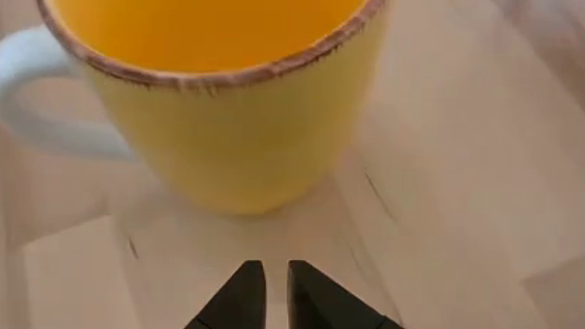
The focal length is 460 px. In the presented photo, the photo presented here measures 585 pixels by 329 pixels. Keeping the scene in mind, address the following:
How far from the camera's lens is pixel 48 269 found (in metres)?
0.17

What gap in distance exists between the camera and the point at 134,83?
102 millimetres

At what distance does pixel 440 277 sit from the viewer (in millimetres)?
173

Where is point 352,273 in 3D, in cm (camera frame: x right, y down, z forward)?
(2.2, 4.1, 17.3)

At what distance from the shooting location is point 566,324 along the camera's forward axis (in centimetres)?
16.6

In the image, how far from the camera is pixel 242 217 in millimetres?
183

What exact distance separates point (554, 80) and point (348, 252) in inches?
4.81

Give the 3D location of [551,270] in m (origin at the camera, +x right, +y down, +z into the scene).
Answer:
(0.094, 0.039, 0.175)

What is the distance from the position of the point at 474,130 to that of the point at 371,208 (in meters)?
0.06

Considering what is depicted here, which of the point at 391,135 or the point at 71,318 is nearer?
the point at 71,318

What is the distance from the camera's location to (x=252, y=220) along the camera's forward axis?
0.599ft

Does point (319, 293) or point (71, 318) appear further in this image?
point (71, 318)

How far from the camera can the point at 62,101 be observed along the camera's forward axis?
210 mm

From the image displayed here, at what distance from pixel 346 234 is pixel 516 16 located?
0.14 metres

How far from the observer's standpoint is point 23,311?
0.16m

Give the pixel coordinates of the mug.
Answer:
[213, 63]

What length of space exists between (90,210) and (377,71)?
14.2 centimetres

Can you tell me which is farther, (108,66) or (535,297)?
(535,297)
